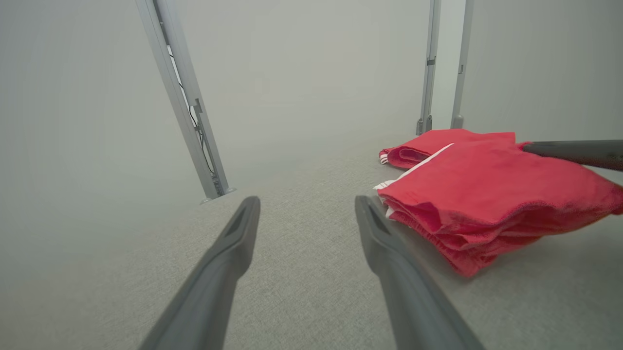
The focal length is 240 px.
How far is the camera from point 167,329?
5.3cm

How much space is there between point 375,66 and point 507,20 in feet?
1.527

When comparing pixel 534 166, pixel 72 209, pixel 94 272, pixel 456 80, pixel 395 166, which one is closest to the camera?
pixel 534 166

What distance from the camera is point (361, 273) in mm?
216

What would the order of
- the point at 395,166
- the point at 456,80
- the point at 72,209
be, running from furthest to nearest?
the point at 456,80 → the point at 72,209 → the point at 395,166

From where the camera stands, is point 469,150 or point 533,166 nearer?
point 533,166

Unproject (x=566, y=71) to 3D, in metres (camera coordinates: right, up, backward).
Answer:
(0.805, 0.365, -0.707)

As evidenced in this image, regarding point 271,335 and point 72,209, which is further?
point 72,209

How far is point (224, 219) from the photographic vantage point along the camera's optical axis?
332mm

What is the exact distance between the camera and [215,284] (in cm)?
6.5

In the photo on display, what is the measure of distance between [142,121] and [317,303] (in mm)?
580

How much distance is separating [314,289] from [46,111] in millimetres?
619

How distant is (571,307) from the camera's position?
7.06 inches

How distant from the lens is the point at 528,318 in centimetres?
17.4

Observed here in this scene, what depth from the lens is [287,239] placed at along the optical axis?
26.9 cm

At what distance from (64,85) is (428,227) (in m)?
0.676

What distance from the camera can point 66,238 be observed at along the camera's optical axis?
20.51 inches

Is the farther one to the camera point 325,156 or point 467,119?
point 467,119

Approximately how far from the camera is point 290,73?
0.705m

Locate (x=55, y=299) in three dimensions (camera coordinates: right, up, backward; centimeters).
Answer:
(-27.2, -12.0, -23.8)

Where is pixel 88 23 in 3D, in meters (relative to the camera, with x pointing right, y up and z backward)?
(-0.434, 0.318, -0.434)

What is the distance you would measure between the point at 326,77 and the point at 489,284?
734mm

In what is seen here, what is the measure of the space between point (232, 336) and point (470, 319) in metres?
0.179
